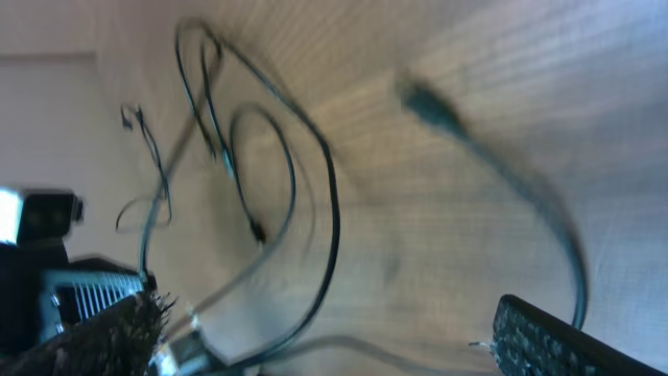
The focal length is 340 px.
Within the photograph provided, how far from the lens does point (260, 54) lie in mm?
288

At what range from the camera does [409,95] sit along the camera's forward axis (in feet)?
0.62

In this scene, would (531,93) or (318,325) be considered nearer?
(531,93)

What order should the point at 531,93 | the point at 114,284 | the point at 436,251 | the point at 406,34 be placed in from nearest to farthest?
the point at 531,93 < the point at 406,34 < the point at 436,251 < the point at 114,284

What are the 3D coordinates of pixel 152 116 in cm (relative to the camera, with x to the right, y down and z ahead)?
(-31.8, -12.5, 60.1)

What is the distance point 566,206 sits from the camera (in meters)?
0.15

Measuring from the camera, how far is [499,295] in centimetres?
18.7

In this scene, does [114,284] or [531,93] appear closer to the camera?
[531,93]

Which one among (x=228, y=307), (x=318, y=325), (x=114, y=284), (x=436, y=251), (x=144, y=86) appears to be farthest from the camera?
(x=228, y=307)

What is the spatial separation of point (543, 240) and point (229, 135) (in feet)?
1.06

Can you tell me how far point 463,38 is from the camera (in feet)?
0.52

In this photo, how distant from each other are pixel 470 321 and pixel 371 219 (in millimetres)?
91

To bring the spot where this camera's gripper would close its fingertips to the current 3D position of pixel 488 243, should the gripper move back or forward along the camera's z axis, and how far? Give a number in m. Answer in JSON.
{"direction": "forward", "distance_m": 0.088}

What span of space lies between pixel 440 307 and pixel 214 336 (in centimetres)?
73.9

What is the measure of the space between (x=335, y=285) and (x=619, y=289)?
0.706ft

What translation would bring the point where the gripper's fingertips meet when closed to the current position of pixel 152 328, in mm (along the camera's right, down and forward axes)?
(-48, 3, -5)

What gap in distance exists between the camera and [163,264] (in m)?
0.92

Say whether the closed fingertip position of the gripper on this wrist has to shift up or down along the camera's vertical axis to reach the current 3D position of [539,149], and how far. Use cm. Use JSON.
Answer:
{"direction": "up", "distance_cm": 5.1}

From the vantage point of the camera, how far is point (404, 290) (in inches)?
9.68

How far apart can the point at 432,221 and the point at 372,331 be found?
14.0 centimetres

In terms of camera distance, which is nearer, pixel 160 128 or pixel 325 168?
pixel 325 168

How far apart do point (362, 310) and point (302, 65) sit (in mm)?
208

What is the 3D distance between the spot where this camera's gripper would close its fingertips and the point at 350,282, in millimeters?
208

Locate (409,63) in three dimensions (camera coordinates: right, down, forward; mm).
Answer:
(43, -67, 183)

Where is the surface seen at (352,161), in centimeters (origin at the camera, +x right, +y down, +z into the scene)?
(1.5, -1.8, 24.3)

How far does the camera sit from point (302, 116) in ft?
0.89

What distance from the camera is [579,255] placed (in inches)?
5.90
